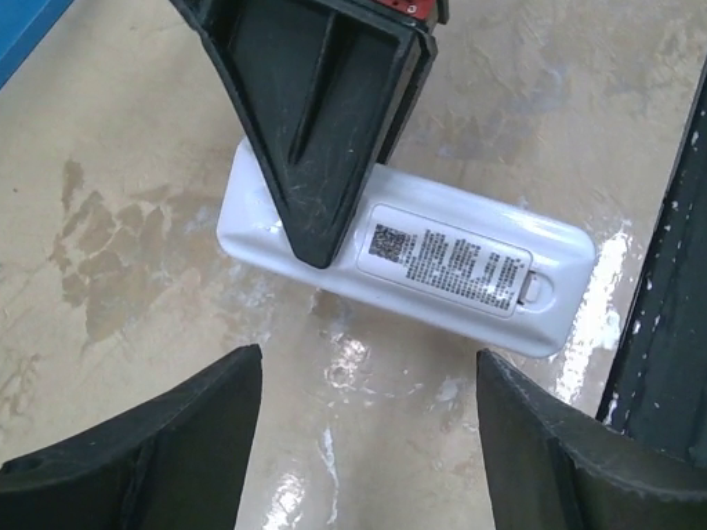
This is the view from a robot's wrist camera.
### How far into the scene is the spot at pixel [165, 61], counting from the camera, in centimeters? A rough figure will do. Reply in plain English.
The camera sees the spot at pixel [165, 61] at a depth of 35 cm.

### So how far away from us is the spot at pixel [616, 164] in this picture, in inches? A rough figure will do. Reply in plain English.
From the lens, the spot at pixel [616, 164] is about 11 in away.

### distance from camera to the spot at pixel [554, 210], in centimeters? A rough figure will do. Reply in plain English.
Looking through the camera, the spot at pixel [554, 210] is about 29 cm away.

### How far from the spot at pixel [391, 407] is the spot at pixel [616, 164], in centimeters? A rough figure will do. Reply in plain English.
A string stretched from the spot at pixel [616, 164] to the spot at pixel [391, 407] would measure 18 cm.

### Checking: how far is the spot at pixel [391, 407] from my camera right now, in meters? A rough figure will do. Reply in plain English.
The spot at pixel [391, 407] sits 0.27 m from the camera.

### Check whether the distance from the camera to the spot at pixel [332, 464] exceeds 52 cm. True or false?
False.

